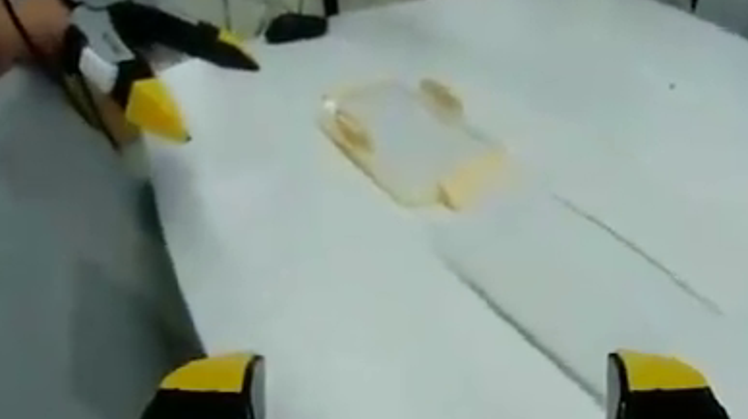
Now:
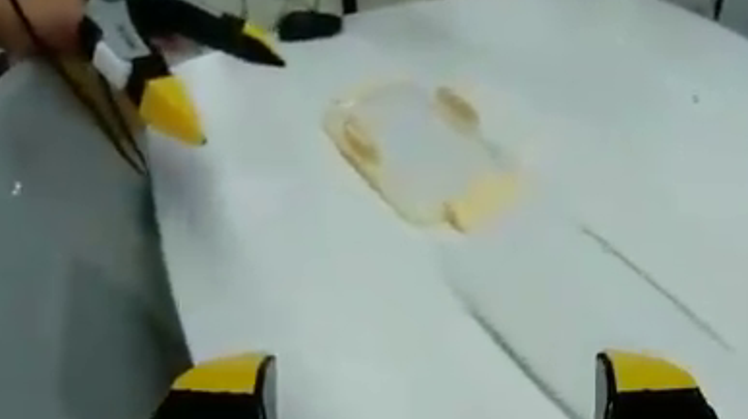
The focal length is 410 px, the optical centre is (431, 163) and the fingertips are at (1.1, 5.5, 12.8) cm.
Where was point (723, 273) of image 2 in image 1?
[711, 247]
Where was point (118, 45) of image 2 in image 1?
[104, 50]
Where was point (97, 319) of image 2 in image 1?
[101, 316]
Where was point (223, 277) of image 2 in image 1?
[215, 271]
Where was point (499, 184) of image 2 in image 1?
[486, 168]
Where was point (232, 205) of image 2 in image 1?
[219, 201]
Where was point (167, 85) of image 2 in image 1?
[152, 87]
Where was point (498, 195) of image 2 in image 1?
[486, 178]
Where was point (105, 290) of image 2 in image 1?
[107, 288]
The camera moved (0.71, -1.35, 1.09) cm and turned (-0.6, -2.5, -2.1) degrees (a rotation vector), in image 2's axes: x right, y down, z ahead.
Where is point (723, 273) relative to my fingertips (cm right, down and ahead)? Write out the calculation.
Same point in image 1: (711, 247)
Lens distortion: too large to triangulate
Depth by eye ~ 24.2 cm
Right of the camera ~ 21.9 cm
Down from the camera ~ 8.2 cm
From the fingertips = (right, down, depth) - fingertips = (21.9, 8.2, 24.2) - (1.1, 5.5, 12.8) = (20.8, 2.7, 11.4) cm
Between the fingers? no
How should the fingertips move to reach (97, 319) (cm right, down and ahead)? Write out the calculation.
Same point in image 1: (101, 316)
Lens distortion: too large to triangulate
Depth by eye ~ 19.3 cm
Right of the camera ~ -22.6 cm
Down from the camera ~ 10.6 cm
From the fingertips = (right, down, depth) - fingertips = (-22.6, 10.6, 19.3) - (1.1, 5.5, 12.8) = (-23.7, 5.1, 6.5) cm
Between the fingers? no
